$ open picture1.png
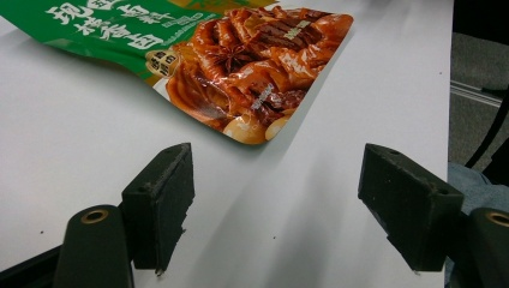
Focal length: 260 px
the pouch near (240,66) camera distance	17 centimetres.
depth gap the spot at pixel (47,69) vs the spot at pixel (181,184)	10 centimetres.
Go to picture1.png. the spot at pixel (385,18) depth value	24 centimetres.
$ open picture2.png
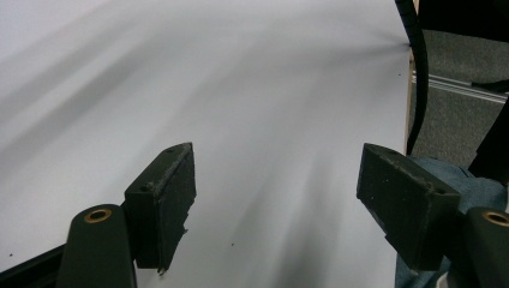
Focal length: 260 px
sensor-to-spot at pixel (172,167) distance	8 centimetres.
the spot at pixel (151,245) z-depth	7 centimetres.
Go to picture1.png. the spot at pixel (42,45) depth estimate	20 centimetres.
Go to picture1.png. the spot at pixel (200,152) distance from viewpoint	15 centimetres.
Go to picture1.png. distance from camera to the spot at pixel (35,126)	16 centimetres.
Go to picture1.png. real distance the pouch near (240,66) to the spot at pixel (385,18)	16 centimetres.
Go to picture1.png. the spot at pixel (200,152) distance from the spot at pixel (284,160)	5 centimetres.
